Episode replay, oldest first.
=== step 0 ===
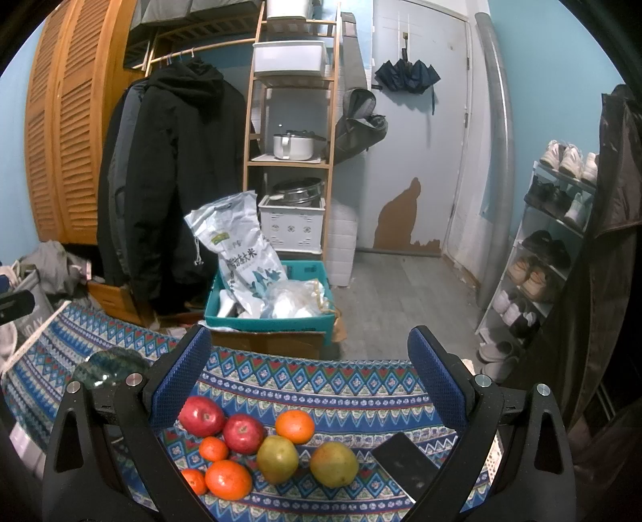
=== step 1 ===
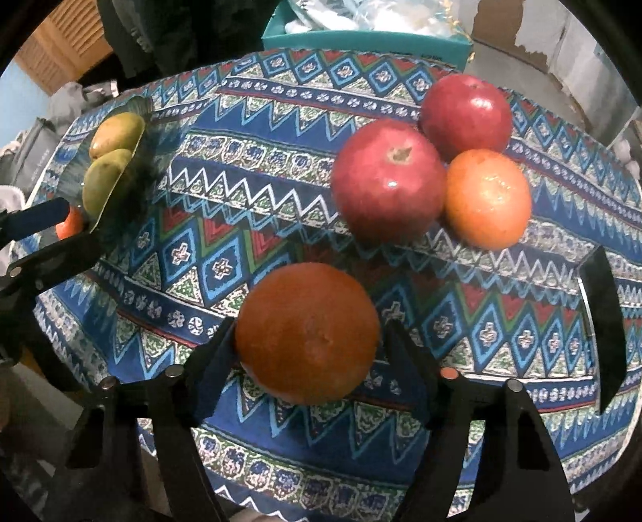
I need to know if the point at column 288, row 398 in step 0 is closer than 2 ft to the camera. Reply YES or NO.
YES
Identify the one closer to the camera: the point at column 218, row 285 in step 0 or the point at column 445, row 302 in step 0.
The point at column 218, row 285 in step 0
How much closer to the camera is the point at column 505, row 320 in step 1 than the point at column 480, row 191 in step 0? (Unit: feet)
3.9 ft
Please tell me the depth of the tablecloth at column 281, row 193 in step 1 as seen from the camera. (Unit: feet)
0.5 ft
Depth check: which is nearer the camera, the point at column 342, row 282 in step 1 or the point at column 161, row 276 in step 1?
The point at column 342, row 282 in step 1
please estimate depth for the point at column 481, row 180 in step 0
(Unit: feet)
4.2 ft
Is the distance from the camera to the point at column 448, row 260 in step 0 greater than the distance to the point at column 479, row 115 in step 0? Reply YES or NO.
YES
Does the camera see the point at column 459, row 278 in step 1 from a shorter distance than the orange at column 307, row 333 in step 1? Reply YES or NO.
NO
